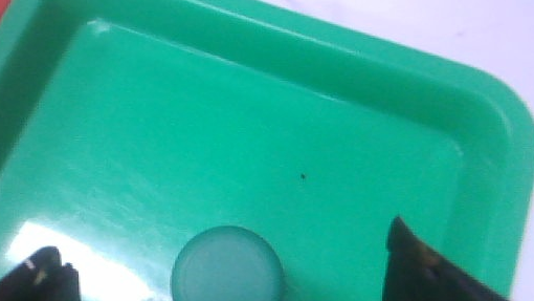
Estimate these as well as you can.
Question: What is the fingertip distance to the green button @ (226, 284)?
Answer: Around 5.5 cm to the green button @ (226, 284).

